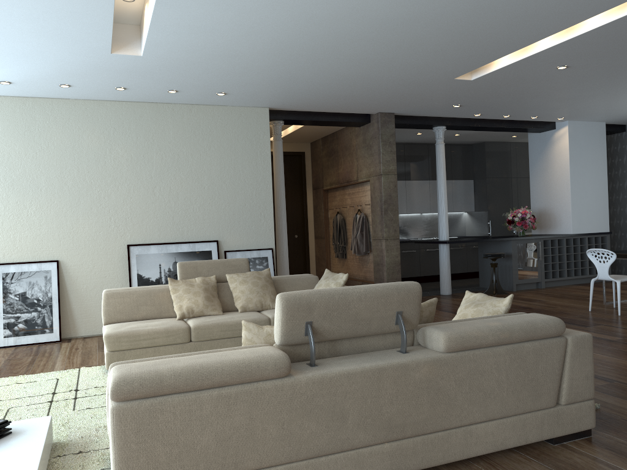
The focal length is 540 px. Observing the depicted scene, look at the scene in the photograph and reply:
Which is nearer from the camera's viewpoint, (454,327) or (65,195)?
(454,327)

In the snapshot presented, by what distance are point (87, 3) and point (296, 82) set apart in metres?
2.86

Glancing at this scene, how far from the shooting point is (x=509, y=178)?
12183mm

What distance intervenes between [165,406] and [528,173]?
38.6 feet

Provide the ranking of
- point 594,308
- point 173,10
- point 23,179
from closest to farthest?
1. point 173,10
2. point 23,179
3. point 594,308

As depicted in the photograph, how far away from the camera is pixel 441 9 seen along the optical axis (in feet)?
14.6

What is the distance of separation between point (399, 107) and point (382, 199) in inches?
55.6

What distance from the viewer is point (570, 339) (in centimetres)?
300

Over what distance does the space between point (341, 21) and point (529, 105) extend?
4.88 metres

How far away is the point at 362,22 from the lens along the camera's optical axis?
184 inches

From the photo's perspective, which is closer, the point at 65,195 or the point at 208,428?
the point at 208,428

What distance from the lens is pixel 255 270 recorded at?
7.59 metres

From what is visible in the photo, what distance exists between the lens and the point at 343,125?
29.0 feet

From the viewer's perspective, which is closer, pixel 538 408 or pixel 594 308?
pixel 538 408

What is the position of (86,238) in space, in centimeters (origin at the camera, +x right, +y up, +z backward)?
(-286, -5, -686)

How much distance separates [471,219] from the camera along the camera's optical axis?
1249cm

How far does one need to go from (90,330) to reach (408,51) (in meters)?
5.05

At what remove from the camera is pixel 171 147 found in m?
7.25

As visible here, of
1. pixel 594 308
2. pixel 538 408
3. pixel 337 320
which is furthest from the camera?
pixel 594 308

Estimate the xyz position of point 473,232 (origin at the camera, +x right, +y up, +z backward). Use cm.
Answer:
(366, 5, -1246)

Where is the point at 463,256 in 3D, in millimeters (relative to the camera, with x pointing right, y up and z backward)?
(3227, -455, -11703)

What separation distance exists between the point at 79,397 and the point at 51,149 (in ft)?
12.2

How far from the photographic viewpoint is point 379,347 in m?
2.86
